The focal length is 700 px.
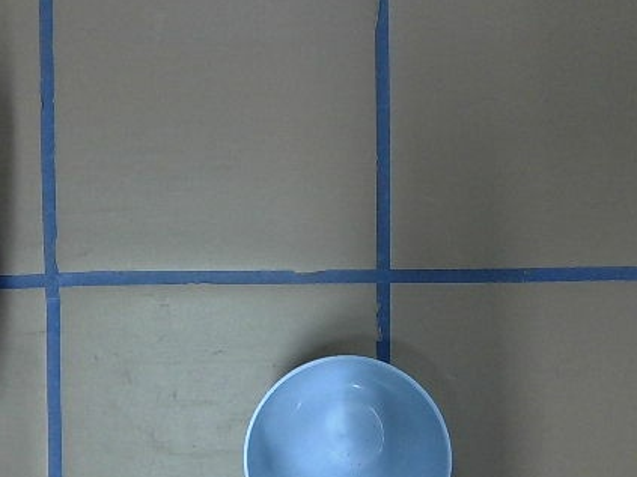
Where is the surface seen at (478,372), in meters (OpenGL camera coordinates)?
(0.115, -0.097, -0.504)

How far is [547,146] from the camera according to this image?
0.50m

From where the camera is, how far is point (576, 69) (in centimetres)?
50.2

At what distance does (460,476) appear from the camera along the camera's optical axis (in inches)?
19.89

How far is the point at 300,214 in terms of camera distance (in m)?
0.50

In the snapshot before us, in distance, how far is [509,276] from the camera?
503 mm

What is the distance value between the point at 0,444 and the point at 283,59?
350mm

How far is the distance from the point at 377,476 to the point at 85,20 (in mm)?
389

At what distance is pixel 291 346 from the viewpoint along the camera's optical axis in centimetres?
50.6

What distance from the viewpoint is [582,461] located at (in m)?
0.50

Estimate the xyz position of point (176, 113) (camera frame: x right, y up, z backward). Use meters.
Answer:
(-0.102, 0.090, -0.504)

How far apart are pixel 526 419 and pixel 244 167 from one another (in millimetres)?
272

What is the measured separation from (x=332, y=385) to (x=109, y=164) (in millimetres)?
227

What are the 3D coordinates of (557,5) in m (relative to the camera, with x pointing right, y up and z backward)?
(0.169, 0.165, -0.502)

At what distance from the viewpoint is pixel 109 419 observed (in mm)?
506

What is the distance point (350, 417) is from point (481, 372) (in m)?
0.10

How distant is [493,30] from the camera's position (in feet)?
1.65

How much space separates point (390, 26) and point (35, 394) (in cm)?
37.1
